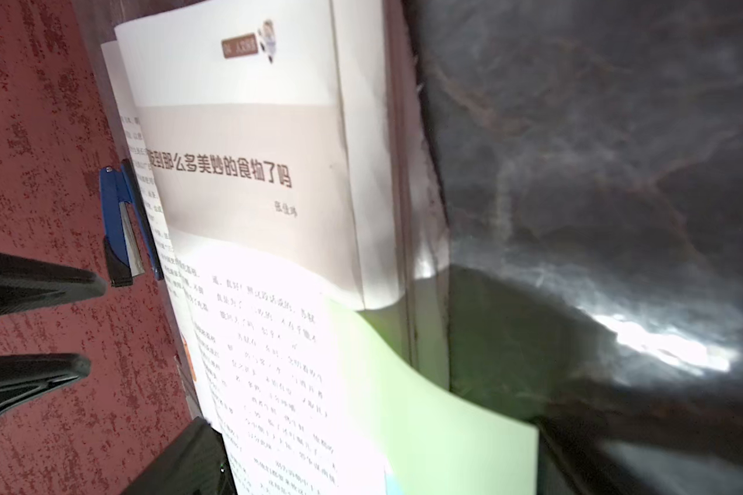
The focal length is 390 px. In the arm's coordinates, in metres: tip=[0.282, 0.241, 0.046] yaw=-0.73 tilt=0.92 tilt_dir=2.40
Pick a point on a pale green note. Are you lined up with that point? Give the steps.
Pale green note: at (488, 491)
Spot straight below the gripper: (466, 368)
Gap right in the image ≈ 0.020 m
Gap up in the image ≈ -0.017 m
Image right, in the arm's axes = (cos(yaw), sin(yaw)) = (cos(-0.73), sin(-0.73)) = (0.745, -0.667)
Image up, in the arm's axes = (-sin(yaw), cos(yaw)) = (0.667, 0.745)
Move = gap right * image right + gap up * image up = 0.020 * (0.745, -0.667) + (-0.017) * (0.667, 0.745) = (0.004, -0.026) m
Goal = tip + move = (0.282, 0.241) + (0.004, -0.026) = (0.286, 0.215) m
Distance to move = sqrt(0.004^2 + (-0.026)^2) = 0.026 m
Lined up (within 0.02 m)? 0.026 >= 0.02, so no
